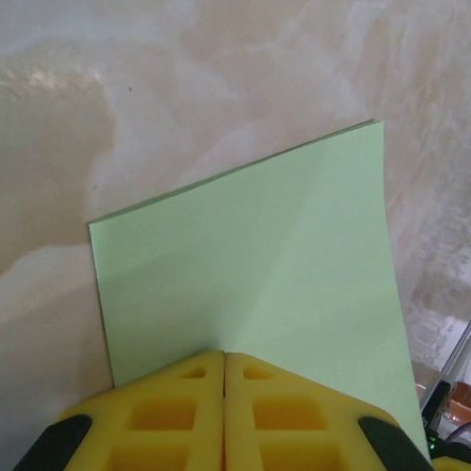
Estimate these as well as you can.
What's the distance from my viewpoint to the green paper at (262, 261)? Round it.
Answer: 4 inches
